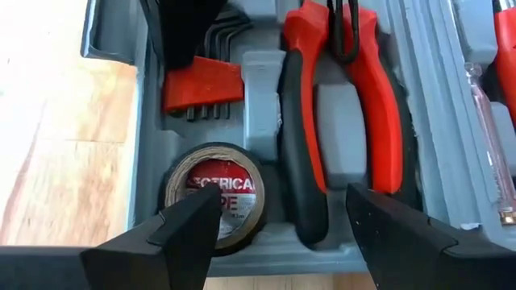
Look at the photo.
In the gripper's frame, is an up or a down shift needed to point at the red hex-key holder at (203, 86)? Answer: The gripper should go up.
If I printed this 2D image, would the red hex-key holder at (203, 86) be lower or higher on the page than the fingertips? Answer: The red hex-key holder at (203, 86) is higher in the 2D image.
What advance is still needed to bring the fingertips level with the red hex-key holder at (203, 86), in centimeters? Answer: 1.7 cm more.
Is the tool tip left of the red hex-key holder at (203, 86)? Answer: no
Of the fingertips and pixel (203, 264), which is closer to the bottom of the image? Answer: Pixel (203, 264) is closer to the bottom edge than the fingertips.
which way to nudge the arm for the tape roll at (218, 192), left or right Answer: Left, no doubt.
